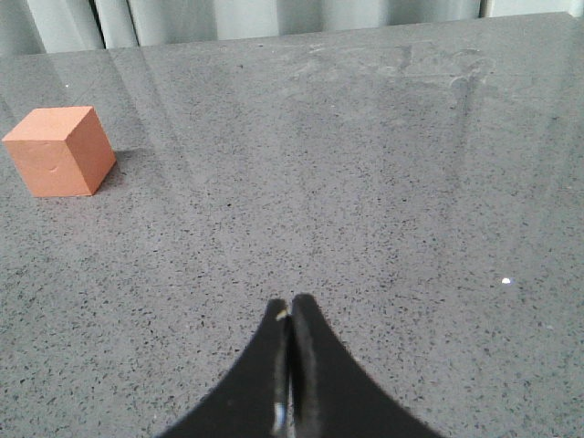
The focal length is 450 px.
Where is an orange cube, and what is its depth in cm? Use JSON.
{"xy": [59, 150], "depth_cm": 38.8}
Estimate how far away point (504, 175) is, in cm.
38.5
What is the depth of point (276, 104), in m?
0.53
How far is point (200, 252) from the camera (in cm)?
34.8
